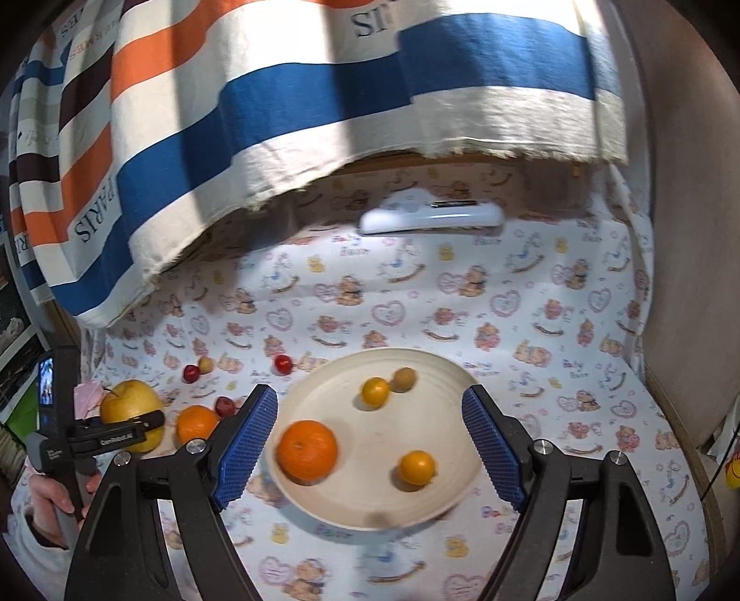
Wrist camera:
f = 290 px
The camera sees the spot at <327, 282> at a depth of 12.0 inches.
The real-world distance between the spot at <370, 253> and the spot at <327, 282> is approximately 2.3 inches.
The image puts the spot at <356, 76> at a depth of 9.2 inches.
The distance from the camera to the spot at <370, 253> is 11.1 inches.
The estimated depth of the spot at <356, 206> from the camera is 14.3 inches.
From where the picture was taken, the spot at <279, 505> is about 7.2 inches away.
The range from the camera to the spot at <391, 472> is 7.8 inches.
